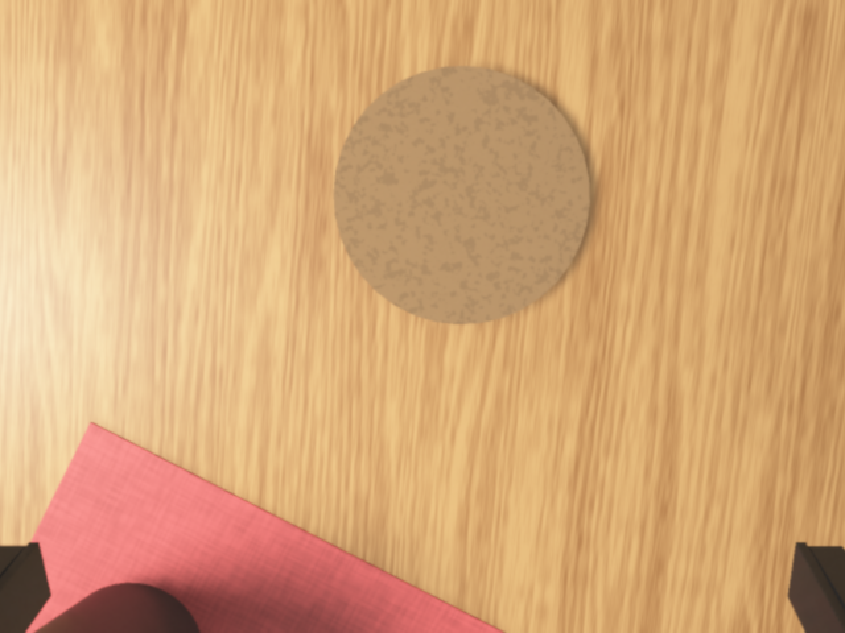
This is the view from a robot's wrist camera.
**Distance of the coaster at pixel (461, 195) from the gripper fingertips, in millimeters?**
approx. 220 millimeters

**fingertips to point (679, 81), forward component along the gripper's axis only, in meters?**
approx. 0.237 meters

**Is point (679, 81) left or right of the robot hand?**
right

